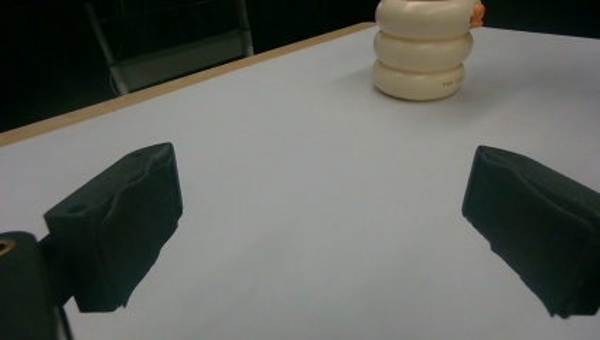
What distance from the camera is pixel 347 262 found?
18.4 centimetres

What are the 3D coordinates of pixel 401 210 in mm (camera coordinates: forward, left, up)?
(215, -71, -28)

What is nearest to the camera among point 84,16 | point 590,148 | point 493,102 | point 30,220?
point 30,220

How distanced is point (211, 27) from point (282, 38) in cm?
45.1

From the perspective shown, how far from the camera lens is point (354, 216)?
0.701ft

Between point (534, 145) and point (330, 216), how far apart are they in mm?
199

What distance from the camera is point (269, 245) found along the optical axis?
0.647 feet

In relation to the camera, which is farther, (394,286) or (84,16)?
(84,16)

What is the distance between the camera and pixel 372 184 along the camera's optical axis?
0.239 meters

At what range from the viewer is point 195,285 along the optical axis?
6.98 inches

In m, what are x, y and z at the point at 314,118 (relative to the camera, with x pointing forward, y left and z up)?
(0.333, -0.016, 0.056)

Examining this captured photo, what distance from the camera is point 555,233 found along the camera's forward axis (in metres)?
0.061

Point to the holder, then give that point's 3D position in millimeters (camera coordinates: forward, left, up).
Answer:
(423, 48), at (306, -124, 122)

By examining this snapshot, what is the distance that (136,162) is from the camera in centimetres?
7.9

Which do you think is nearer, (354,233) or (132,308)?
(132,308)

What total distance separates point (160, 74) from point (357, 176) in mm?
1765

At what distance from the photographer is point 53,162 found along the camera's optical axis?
29.3 centimetres

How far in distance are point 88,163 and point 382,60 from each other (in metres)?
0.318
